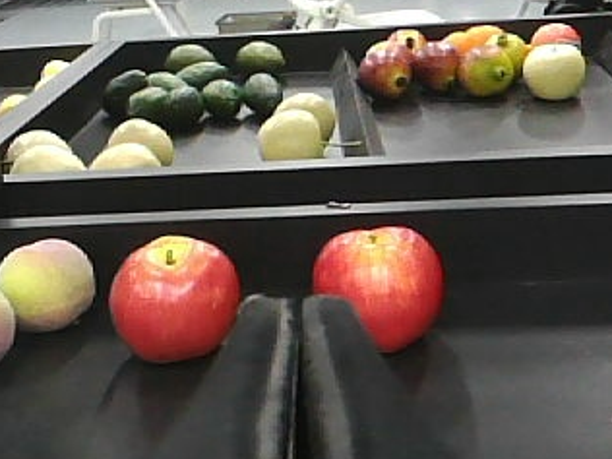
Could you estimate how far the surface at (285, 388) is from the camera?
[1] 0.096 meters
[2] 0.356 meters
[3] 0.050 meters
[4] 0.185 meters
1
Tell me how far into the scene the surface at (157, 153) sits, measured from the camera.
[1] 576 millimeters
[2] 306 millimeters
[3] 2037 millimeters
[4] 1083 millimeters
4
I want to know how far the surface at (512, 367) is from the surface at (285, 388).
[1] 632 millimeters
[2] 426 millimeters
1
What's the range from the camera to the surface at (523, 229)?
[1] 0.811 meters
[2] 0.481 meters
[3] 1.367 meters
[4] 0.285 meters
1
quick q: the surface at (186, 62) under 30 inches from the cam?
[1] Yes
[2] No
2
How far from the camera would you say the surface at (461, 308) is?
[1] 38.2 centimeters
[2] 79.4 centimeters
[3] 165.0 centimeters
2
